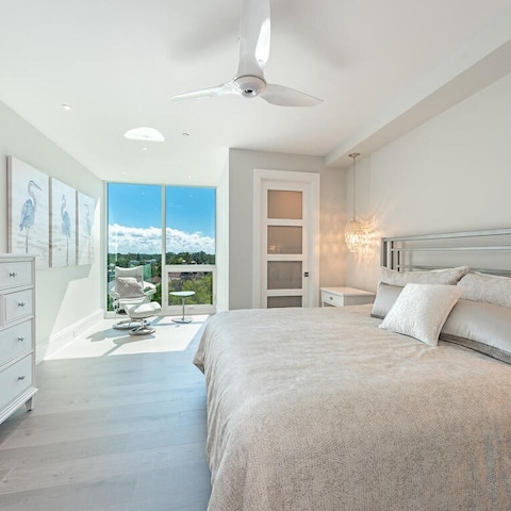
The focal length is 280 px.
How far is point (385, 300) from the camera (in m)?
2.201
